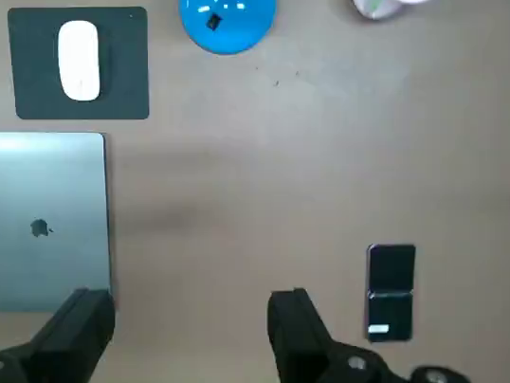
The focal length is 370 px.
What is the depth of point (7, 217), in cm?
58.9
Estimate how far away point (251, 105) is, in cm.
54.8
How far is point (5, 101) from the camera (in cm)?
56.1
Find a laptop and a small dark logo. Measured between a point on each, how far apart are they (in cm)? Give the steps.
Laptop: at (40, 188), depth ≈ 57.9 cm
Small dark logo: at (40, 228), depth ≈ 59.0 cm
Offset in the image plane ≈ 6.6 cm
Depth offset = 59.0 - 57.9 = 1.1 cm
Distance = sqrt(offset in the image plane^2 + depth offset^2) = sqrt(6.6^2 + 1.1^2) = 6.7 cm
